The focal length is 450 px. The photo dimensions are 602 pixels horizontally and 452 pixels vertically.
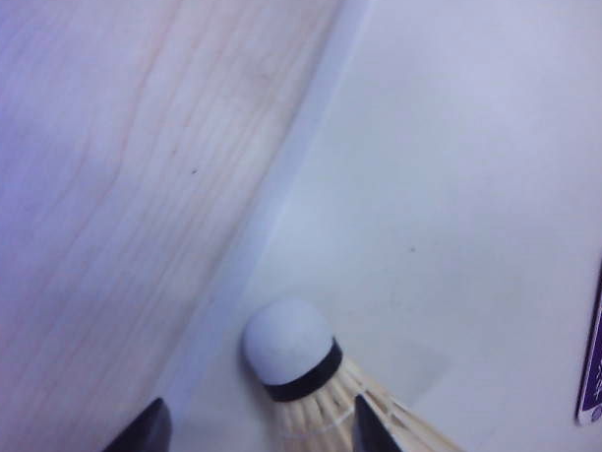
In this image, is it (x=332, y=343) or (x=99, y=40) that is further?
(x=99, y=40)

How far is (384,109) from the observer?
15.3cm

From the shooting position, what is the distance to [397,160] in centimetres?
16.0

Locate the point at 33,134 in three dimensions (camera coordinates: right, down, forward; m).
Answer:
(-0.091, -0.031, 0.155)

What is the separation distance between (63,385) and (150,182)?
8.6 centimetres

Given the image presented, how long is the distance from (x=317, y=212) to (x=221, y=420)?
2.96 inches

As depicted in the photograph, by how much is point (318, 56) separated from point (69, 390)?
0.565ft

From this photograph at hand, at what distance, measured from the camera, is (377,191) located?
0.519 ft

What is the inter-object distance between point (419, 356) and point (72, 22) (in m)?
0.180

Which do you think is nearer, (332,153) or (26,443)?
(332,153)

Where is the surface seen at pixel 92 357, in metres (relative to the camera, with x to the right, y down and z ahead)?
(-0.083, 0.052, 0.180)

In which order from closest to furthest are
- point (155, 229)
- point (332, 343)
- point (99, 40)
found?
point (332, 343) → point (99, 40) → point (155, 229)

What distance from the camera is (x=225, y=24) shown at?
0.177 meters

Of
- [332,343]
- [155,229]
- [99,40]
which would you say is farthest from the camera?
[155,229]

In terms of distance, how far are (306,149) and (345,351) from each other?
0.250 ft

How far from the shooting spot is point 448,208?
6.93 inches

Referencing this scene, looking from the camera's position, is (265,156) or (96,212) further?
(265,156)

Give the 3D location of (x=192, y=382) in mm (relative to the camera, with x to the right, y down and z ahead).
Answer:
(-34, 49, 141)

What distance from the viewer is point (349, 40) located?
0.143 metres

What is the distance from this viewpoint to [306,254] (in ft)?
0.491

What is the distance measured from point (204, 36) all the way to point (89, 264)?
0.098 metres

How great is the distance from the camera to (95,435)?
18.7cm

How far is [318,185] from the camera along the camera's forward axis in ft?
0.481
